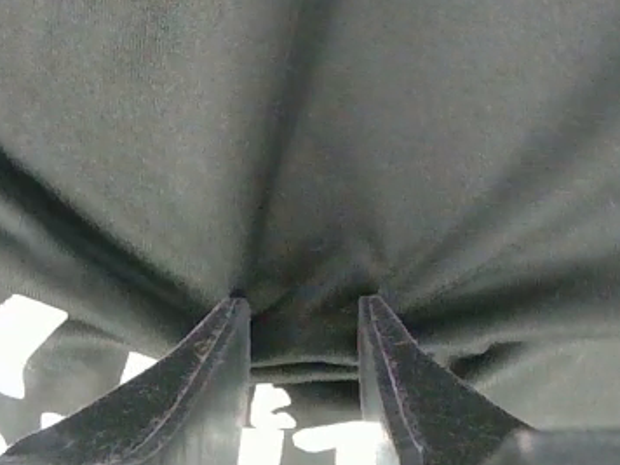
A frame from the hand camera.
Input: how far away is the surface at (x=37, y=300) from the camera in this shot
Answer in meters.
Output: 0.145 meters
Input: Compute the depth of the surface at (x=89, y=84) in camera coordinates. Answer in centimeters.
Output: 12.1 centimeters
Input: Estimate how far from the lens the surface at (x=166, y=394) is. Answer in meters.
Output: 0.092 meters
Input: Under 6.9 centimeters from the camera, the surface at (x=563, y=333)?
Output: no
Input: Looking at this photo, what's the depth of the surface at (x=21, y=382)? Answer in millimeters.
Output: 170 millimeters
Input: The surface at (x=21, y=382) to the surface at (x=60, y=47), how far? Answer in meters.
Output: 0.090 meters
